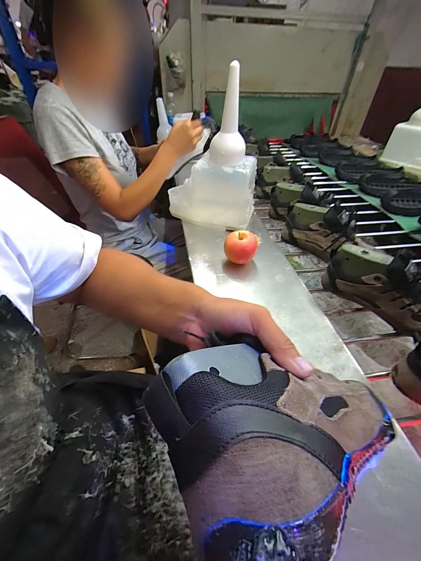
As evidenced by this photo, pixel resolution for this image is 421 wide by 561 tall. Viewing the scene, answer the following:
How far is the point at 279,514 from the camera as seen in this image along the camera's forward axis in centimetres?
9.3

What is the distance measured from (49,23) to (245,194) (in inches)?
23.90

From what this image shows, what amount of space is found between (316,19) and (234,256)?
5.082ft

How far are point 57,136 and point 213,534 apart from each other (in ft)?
2.594

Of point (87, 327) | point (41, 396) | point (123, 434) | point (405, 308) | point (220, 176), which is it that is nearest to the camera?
point (41, 396)

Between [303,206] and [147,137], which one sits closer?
[303,206]

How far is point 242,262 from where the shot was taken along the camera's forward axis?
1.790 ft

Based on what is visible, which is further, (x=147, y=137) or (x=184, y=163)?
(x=147, y=137)

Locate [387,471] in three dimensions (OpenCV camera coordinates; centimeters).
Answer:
(21.2, 23.0, 28.2)

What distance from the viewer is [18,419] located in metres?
0.186

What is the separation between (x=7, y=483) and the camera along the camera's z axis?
16.8 centimetres

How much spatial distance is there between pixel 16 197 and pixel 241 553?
0.333m

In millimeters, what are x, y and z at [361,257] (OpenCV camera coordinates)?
(304, -45, 474)

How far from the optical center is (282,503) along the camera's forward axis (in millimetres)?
95

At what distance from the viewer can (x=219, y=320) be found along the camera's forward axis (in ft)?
0.743

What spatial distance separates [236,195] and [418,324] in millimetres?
481

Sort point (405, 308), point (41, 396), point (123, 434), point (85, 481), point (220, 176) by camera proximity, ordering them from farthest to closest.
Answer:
point (220, 176), point (405, 308), point (123, 434), point (85, 481), point (41, 396)

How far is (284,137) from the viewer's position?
1.563 m

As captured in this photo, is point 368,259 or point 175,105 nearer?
point 368,259

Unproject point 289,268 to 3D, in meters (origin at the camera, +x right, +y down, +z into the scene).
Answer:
(0.187, -0.029, 0.559)

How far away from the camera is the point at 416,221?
781 mm

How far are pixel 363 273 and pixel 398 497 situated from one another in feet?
1.134

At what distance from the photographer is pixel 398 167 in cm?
108.1
